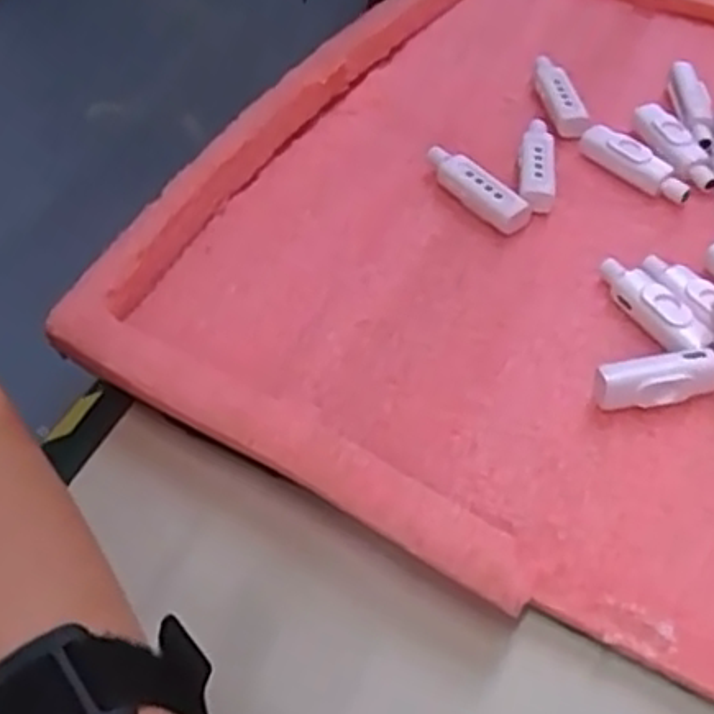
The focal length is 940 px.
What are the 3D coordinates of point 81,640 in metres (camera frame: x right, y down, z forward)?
(-0.069, 0.072, 0.250)

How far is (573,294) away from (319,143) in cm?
14.8

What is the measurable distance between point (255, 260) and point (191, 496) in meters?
0.103

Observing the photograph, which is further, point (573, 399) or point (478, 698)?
point (573, 399)

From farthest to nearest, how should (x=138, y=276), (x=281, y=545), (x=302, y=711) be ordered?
(x=138, y=276) → (x=281, y=545) → (x=302, y=711)

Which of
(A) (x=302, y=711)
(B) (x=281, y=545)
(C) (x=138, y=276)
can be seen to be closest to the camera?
(A) (x=302, y=711)

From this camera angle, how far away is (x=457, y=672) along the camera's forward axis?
0.295m

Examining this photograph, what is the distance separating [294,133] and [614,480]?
22.2 centimetres

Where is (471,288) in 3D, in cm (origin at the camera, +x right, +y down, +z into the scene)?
(4.7, -2.8, 38.0)

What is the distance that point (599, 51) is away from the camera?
0.518m

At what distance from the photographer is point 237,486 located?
0.339 meters

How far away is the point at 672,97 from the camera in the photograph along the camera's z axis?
46.5 centimetres

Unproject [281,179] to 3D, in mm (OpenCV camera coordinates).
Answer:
(-34, -80, 423)

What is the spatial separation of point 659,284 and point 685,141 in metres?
0.098

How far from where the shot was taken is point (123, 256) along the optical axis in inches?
14.69

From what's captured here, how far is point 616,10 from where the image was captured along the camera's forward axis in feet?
1.699

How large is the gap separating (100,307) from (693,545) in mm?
228

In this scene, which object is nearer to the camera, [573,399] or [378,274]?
[573,399]

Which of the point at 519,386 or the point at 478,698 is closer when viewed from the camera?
the point at 478,698

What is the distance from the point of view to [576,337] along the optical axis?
36.1 cm

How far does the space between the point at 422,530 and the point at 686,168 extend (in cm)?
22.6

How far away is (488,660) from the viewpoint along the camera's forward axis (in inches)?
11.63

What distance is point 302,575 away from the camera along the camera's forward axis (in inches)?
12.50
